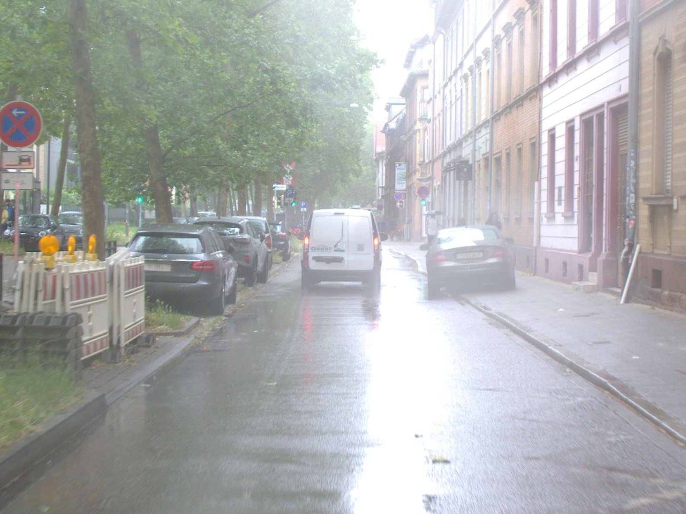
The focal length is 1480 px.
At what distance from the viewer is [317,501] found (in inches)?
322

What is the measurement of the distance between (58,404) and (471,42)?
5555cm

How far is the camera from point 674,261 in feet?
72.7

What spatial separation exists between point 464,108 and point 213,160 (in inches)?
1426

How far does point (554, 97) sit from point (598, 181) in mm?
6601

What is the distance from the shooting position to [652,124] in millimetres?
24177

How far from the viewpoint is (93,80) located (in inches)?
812

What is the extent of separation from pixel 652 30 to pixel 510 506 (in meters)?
17.2

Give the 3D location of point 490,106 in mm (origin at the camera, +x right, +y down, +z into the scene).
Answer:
(5320, -5401, 53509)

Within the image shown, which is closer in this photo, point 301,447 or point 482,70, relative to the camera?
point 301,447

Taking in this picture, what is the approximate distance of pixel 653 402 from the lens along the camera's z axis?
12176 mm

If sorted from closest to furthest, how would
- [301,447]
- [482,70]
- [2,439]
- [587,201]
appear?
[2,439] < [301,447] < [587,201] < [482,70]

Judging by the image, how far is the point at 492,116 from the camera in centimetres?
5353

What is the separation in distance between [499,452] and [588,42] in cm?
2216

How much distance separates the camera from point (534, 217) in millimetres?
40380

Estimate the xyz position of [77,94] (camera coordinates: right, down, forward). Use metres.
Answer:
(-3.90, -2.37, 21.75)

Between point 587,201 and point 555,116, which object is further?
point 555,116

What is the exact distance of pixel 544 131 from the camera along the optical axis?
1519 inches

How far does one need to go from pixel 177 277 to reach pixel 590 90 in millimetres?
11377

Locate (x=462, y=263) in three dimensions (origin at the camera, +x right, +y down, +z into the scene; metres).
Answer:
(2.44, 0.13, 30.20)

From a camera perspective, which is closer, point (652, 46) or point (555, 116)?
point (652, 46)

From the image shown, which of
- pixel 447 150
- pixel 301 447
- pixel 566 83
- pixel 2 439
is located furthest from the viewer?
pixel 447 150

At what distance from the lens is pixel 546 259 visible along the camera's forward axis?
36587 mm
